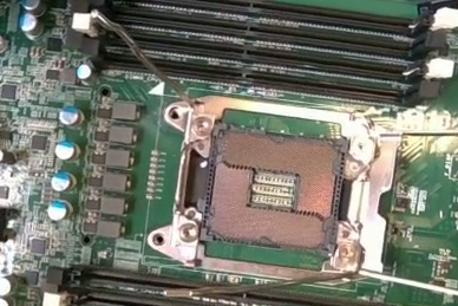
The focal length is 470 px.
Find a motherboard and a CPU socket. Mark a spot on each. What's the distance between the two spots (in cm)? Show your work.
Motherboard: at (355, 151), depth ≈ 20.1 cm
CPU socket: at (253, 187), depth ≈ 20.7 cm
Gap in the image plane ≈ 4.6 cm
Depth gap = 20.7 − 20.1 = 0.6 cm
Total distance = √(gap in the image plane² + depth gap²) = √(4.6² + 0.6²) = 4.6 cm
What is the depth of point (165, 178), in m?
0.209
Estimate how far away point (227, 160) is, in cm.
20.5
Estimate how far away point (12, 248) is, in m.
0.210
